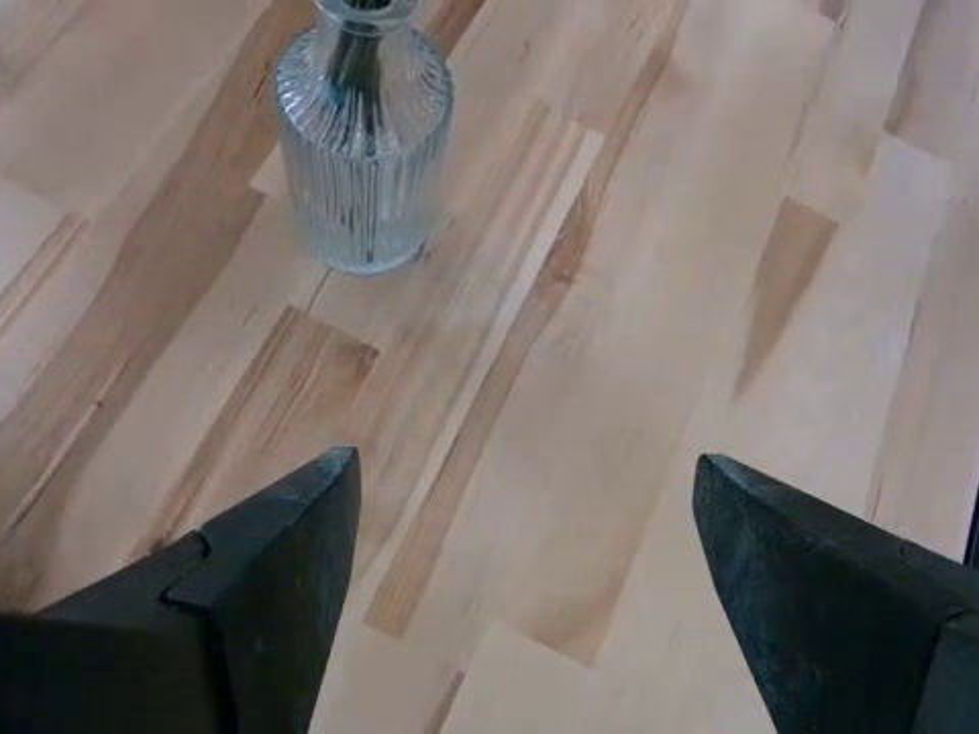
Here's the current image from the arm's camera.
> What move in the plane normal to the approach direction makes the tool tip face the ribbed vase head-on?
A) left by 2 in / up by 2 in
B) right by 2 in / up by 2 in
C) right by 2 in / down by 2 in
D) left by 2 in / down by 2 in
A)
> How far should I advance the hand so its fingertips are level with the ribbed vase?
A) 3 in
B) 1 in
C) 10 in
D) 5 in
D)
